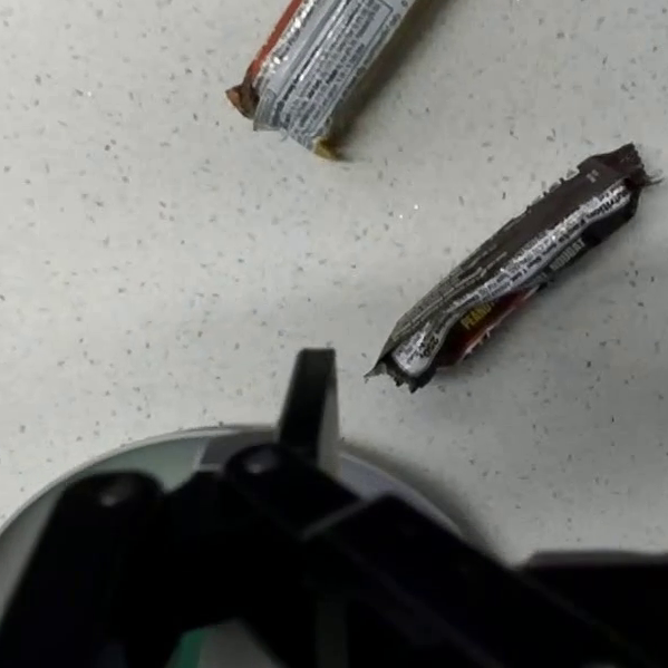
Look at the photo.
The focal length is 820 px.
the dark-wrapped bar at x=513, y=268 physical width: 2.9 cm.
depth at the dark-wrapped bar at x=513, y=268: 32.0 cm.
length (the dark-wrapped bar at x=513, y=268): 13.5 cm.
